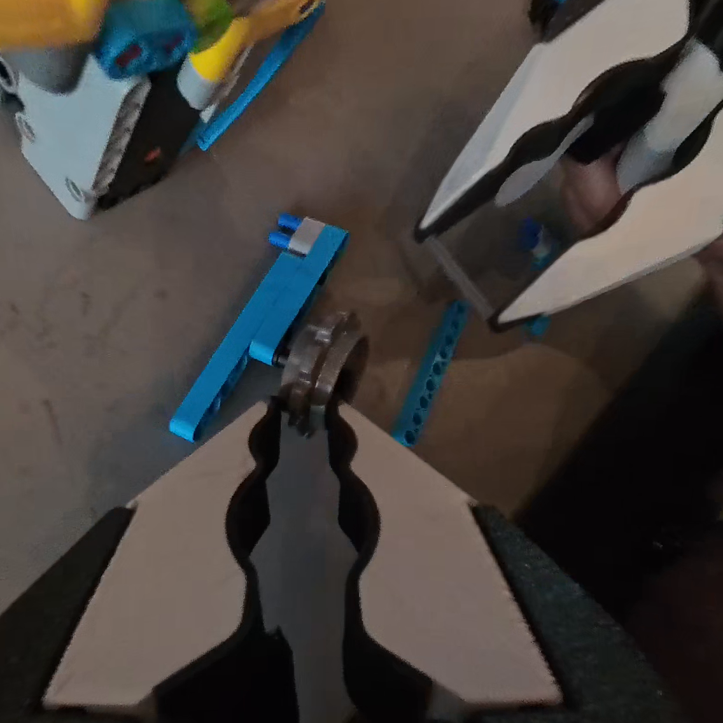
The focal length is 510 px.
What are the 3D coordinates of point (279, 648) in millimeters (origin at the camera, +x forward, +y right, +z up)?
(148, -26, -92)

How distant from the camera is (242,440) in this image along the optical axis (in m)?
0.11

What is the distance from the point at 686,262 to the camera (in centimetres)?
40.2

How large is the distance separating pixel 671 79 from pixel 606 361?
148 millimetres

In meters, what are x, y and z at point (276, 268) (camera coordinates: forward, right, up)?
(0.169, -0.028, 0.028)

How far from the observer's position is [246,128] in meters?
0.19

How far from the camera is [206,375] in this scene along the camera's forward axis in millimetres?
144

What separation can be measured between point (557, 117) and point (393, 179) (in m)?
0.07

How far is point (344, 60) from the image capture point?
0.738 feet

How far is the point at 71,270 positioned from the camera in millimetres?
139

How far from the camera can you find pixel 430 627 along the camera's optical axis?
0.223 ft

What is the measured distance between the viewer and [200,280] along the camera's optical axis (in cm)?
16.3

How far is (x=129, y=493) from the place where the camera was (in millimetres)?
133

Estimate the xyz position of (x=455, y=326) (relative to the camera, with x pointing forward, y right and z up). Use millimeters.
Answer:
(227, 38, 12)
